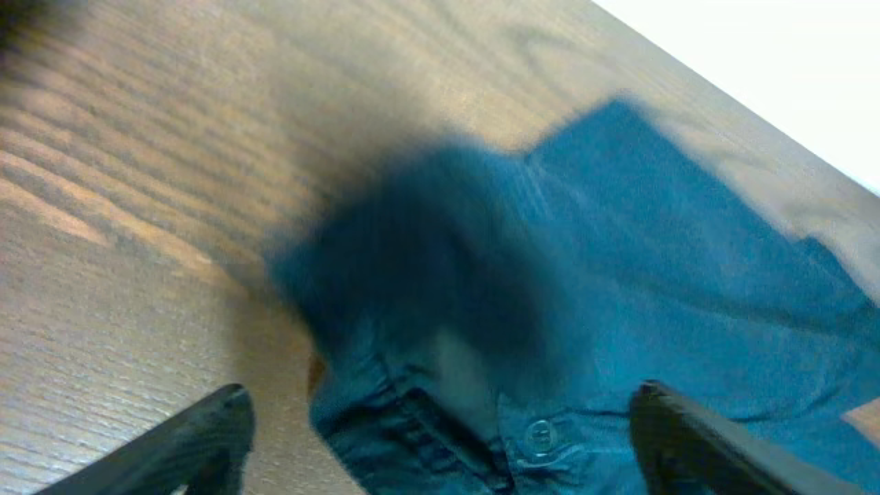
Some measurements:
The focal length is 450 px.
is the gripper right of the cloth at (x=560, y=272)
nope

How far in front of the tool tip does the button sit along the gripper's axis, ignoring sideways offset? A rough figure will do. Reply in plain English.
The button lies ahead of the gripper tips, along the gripper axis, by 107 mm.

Estimate how far the button sits to the left or right of the gripper tips. A rough figure will do. Reply in plain English.
The TCP must translate sideways to align with the button, by 56 mm to the right.

How far does the arm still need to advance before the fingertips are even with the cloth? A rough figure will do. Reply in plain English.
Projected onto the approach axis, the distance from the fingertips to the cloth comes to 181 mm.

